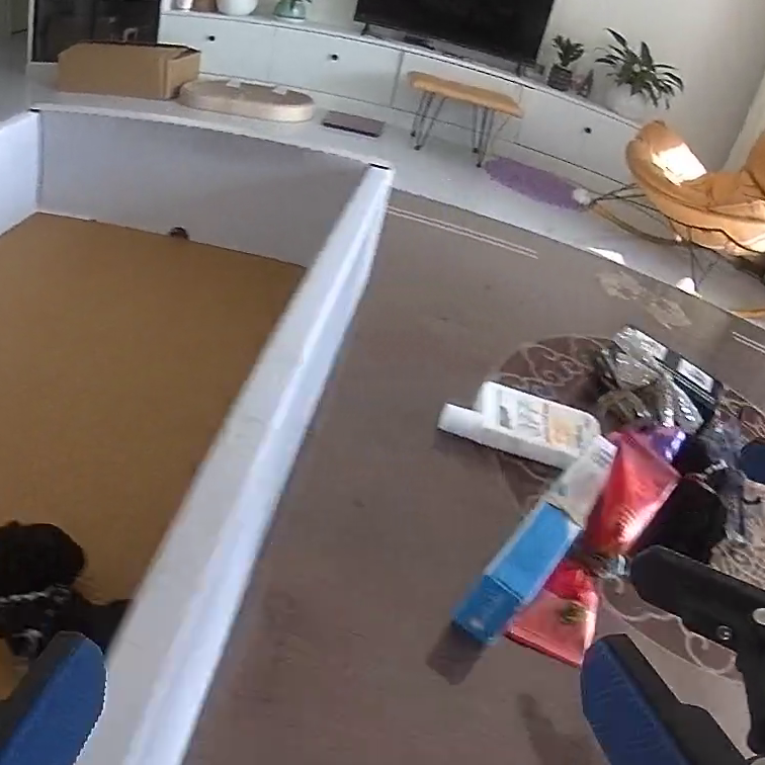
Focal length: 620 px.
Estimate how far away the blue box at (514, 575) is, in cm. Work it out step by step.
True span ≈ 7.3 cm
Edges: (470, 635), (563, 512)
Span in the image = sqrt((563 - 470)^2 + (635 - 512)^2) = 154 px
Distance from the camera = focal length * true span / span in the image = 620 * 7.3 / 154 = 29.4 cm
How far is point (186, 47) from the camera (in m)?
2.401
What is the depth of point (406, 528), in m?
0.319
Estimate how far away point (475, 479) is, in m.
0.353
